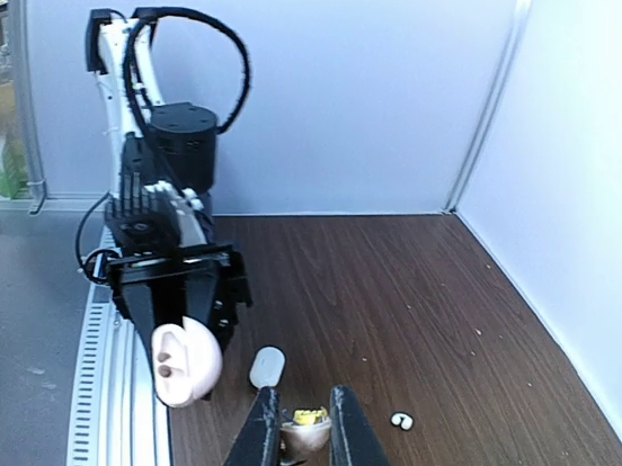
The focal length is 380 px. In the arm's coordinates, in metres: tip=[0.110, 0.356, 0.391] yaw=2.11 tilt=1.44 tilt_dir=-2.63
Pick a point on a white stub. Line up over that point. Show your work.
White stub: at (267, 361)
Going straight down, the gripper lands: below the image
Offset right in the image ≈ 0.015 m
Offset up in the image ≈ 0.252 m
Image right, in the arm's axes = (cos(yaw), sin(yaw)) = (cos(2.11), sin(2.11)) = (-0.513, 0.858)
Image up, in the arm's axes = (-sin(yaw), cos(yaw)) = (-0.858, -0.513)
Move = offset right · image right + offset up · image up = 0.015 · (-0.513, 0.858) + 0.252 · (-0.858, -0.513) = (-0.224, -0.116) m
New position = tip + move = (0.110, 0.356) + (-0.224, -0.116) = (-0.114, 0.240) m
Length of the move = √((-0.224)² + (-0.116)²) = 0.252 m
Lined up before the move (within 0.02 m)? 0.252 ≥ 0.02, so no
